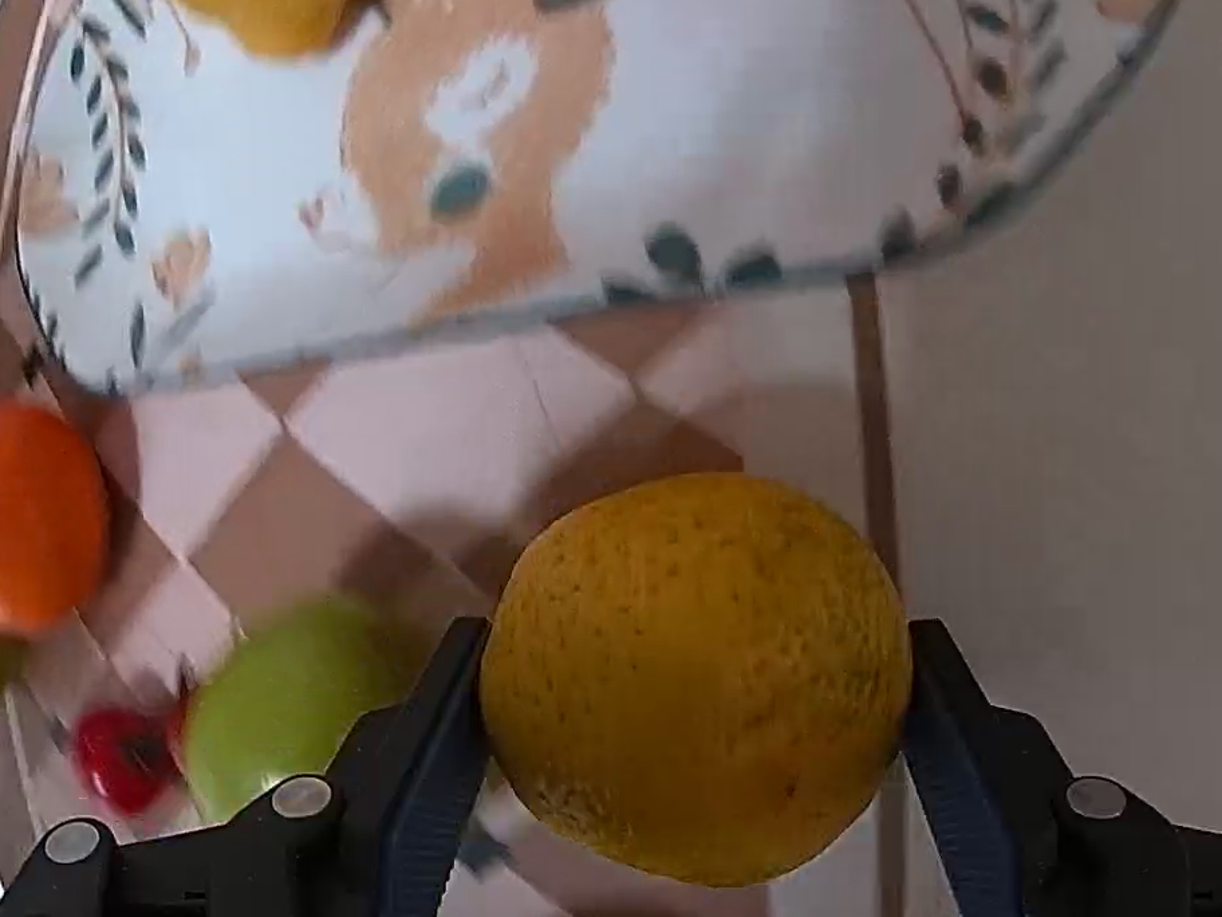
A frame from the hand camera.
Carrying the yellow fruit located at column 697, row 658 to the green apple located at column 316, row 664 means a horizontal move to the left in the frame.
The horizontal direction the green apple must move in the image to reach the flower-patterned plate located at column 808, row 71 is right.
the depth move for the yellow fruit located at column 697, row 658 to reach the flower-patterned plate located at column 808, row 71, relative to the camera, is farther
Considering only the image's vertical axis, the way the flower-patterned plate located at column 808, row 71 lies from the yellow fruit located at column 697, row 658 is up.
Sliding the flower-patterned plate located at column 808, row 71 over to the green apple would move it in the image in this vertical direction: down.
